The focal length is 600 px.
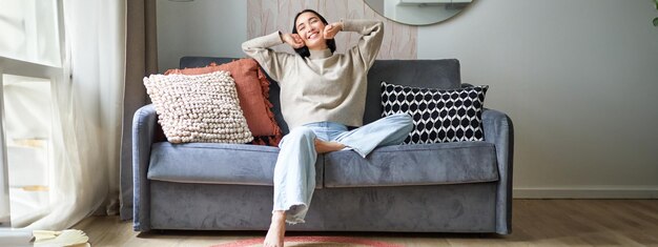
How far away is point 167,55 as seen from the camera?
331 cm

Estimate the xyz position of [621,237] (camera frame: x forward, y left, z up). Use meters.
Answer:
(2.45, -1.19, -0.46)

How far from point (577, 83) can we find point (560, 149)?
1.26 feet

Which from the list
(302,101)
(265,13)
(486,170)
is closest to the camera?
(486,170)

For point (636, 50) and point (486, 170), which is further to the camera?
point (636, 50)

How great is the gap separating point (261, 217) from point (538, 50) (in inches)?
75.4

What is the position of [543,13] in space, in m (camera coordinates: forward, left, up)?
(3.35, -1.20, 0.61)

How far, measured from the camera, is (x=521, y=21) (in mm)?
3359

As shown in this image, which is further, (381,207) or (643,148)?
(643,148)

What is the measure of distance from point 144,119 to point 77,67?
0.52 meters

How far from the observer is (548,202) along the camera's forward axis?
10.9ft

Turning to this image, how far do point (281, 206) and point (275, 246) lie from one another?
142 millimetres

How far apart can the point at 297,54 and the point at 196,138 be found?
733mm

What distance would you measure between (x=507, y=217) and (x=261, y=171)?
38.2 inches

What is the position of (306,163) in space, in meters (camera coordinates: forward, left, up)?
(2.23, 0.08, -0.15)

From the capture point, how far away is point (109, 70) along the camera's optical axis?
273 cm

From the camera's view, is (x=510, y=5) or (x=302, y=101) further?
(x=510, y=5)

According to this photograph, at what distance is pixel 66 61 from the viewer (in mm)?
2588

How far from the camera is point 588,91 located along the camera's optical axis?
3.40m

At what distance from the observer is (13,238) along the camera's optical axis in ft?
4.43

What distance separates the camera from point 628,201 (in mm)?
3365

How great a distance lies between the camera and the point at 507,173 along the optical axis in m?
2.32

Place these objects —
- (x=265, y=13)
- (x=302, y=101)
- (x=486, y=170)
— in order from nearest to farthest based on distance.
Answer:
(x=486, y=170) → (x=302, y=101) → (x=265, y=13)
